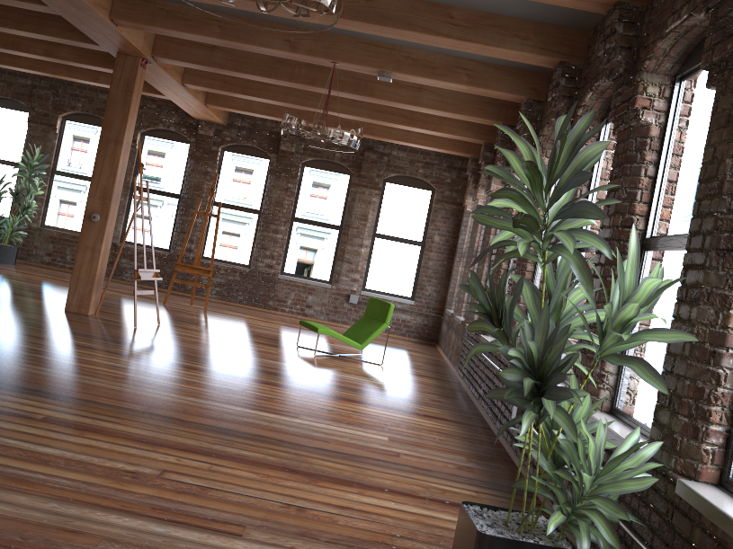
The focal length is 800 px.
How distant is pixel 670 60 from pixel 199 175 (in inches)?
418

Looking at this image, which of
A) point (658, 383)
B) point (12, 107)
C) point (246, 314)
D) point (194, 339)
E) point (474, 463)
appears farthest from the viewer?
point (12, 107)

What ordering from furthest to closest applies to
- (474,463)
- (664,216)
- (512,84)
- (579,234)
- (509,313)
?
(512,84)
(474,463)
(664,216)
(509,313)
(579,234)

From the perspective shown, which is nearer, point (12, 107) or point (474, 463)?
point (474, 463)

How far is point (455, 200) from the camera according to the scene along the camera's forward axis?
14.0 meters

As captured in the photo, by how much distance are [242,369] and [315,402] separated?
3.92ft

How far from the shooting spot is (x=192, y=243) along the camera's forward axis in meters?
14.1

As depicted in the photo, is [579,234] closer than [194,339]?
Yes

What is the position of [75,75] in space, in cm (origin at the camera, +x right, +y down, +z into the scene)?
(-449, -307, 1212)

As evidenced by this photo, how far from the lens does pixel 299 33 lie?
7.69 meters

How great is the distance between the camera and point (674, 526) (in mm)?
3197

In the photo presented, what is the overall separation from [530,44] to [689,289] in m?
3.34

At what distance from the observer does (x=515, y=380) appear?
320cm

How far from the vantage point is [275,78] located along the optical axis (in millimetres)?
9169

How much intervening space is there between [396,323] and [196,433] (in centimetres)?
912

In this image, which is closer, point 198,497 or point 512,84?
point 198,497

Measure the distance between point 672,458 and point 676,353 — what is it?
0.45 meters

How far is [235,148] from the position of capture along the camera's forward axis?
14.2 metres

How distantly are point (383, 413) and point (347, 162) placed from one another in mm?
7718

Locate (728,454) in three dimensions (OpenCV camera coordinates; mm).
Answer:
(1426, 706, 3191)

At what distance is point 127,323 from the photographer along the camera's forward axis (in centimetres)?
923

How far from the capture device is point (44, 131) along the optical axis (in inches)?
553

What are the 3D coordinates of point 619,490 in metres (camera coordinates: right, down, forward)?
(1.02, 0.87, 3.28)
